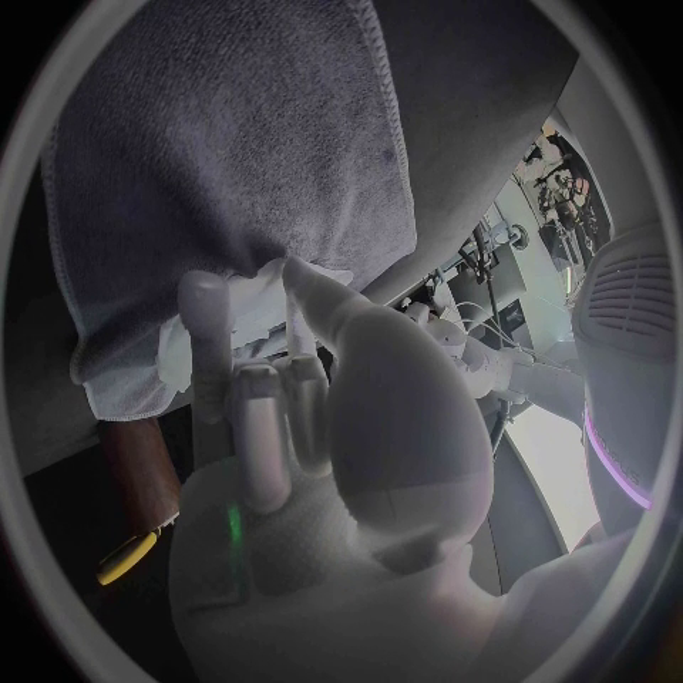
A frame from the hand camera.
How far off is pixel [339, 143] from whoever took this picture? No need to be exact. Don't use digits.
Sixty-five millimetres.
Which is at a greater distance from the camera, pixel [370, 141] or pixel [464, 174]?
Pixel [464, 174].
As seen in the photo, which lies farther from the camera: pixel [471, 199] or pixel [248, 198]?
Pixel [471, 199].
